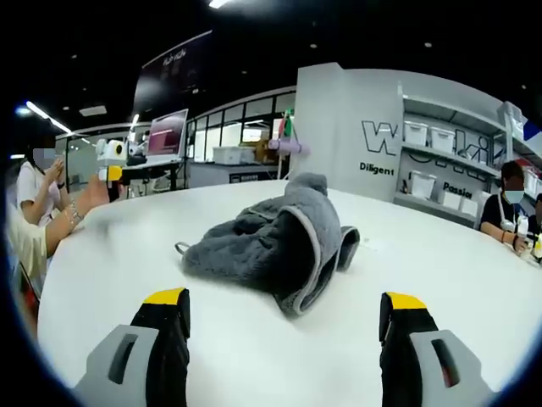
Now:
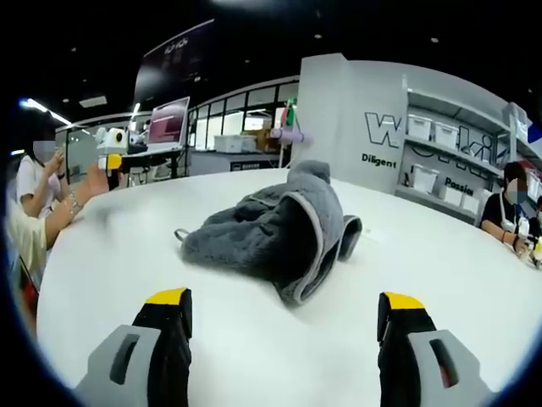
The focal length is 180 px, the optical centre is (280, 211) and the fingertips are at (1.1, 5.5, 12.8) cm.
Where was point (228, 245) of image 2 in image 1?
[228, 258]
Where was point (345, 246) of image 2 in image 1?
[344, 256]
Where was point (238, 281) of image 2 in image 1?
[238, 293]
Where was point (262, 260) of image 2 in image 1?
[262, 273]
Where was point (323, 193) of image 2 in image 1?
[319, 206]
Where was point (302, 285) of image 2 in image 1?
[301, 296]
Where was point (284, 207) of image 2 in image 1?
[282, 220]
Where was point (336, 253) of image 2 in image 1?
[335, 264]
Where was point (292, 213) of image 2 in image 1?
[290, 226]
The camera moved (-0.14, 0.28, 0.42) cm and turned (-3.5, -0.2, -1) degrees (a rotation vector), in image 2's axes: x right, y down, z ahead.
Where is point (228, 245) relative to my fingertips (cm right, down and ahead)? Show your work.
Same point in image 1: (228, 258)
Lens distortion: small
Without the rotation = (228, 258) rotated by (3.5, 0.2, 1) degrees = (229, 245)
Disparity in x = 229 − 228 = 1 px, too small to triangulate
Depth ≈ 20.9 cm
Right of the camera ≈ -6.4 cm
Down from the camera ≈ 4.1 cm
From the fingertips = (right, down, depth) − fingertips = (-6.4, 4.1, 20.9) − (1.1, 5.5, 12.8) = (-7.5, -1.4, 8.1) cm
Between the fingers? no
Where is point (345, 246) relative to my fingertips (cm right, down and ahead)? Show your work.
Same point in image 1: (344, 256)
Lens distortion: small
Without the rotation = (344, 256) rotated by (3.5, 0.2, 1) degrees = (343, 246)
Disparity in x = 343 − 345 = -2 px, too small to triangulate
Depth ≈ 24.8 cm
Right of the camera ≈ 9.5 cm
Down from the camera ≈ 5.1 cm
From the fingertips = (right, down, depth) − fingertips = (9.5, 5.1, 24.8) − (1.1, 5.5, 12.8) = (8.4, -0.4, 12.0) cm
Between the fingers? no
